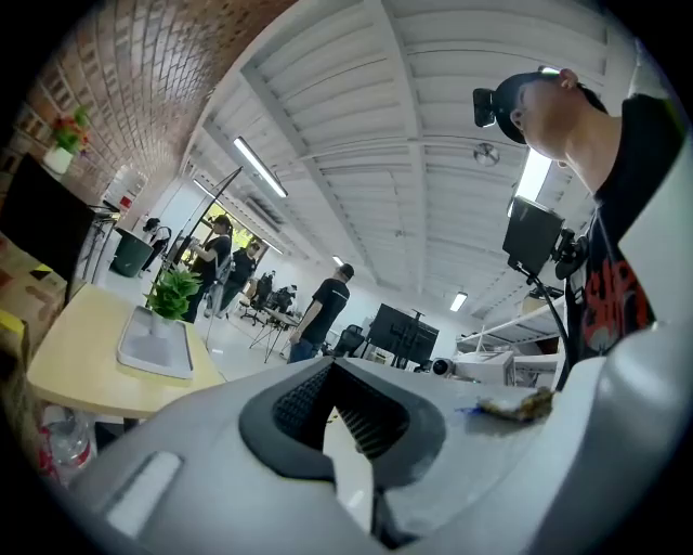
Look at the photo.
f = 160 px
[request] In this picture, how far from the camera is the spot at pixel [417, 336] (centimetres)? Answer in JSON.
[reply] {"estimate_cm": 264.5}
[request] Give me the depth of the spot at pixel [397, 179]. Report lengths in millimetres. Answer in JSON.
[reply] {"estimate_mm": 1998}
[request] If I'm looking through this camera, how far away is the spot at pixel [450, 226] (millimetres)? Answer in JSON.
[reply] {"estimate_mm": 2268}
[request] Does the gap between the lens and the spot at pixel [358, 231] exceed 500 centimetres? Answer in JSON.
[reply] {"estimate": false}
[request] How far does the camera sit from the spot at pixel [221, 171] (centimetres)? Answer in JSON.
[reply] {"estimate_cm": 354.1}
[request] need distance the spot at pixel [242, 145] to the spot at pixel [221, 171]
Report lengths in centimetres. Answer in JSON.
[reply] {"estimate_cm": 292.9}
